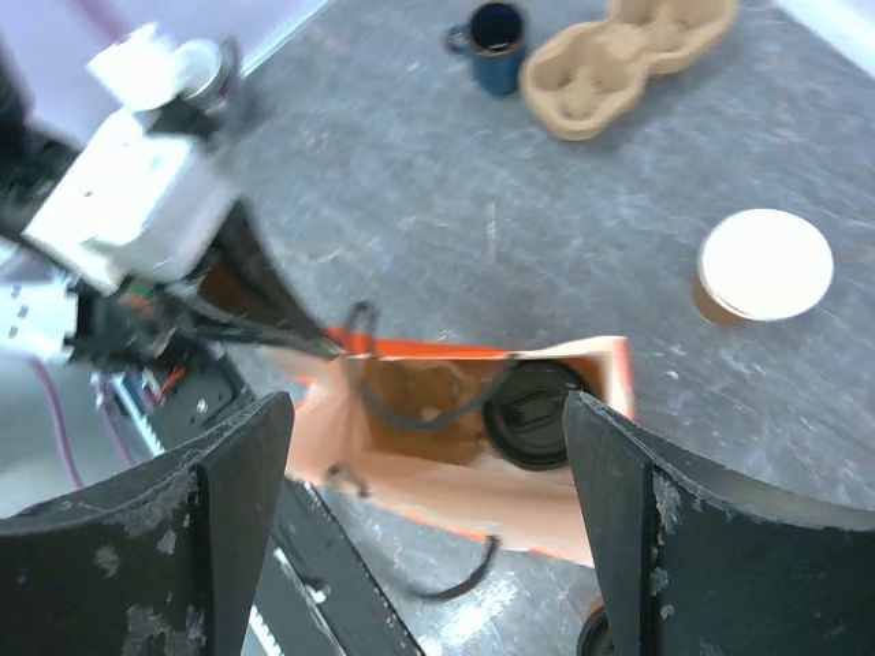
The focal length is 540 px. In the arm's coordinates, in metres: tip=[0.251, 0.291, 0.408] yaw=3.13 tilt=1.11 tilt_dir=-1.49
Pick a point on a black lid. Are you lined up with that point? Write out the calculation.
Black lid: pixel (524, 413)
Where the gripper would land, going straight down: (496, 439)
Error right in the image ~ 0.021 m
Error up in the image ~ 0.019 m
Image right, in the arm's axes = (cos(yaw), sin(yaw)) = (cos(3.13), sin(3.13)) = (-1.000, 0.012)
Image up, in the arm's axes = (-sin(yaw), cos(yaw)) = (-0.012, -1.000)
Move = error right * image right + error up * image up = 0.021 * (-1.000, 0.012) + 0.019 * (-0.012, -1.000) = (-0.021, -0.019) m
Target = tip + move = (0.251, 0.291) + (-0.021, -0.019) = (0.230, 0.272) m
Distance to move = sqrt((-0.021)**2 + (-0.019)**2) = 0.028 m
Lined up (within 0.02 m)? 0.028 >= 0.02, so no
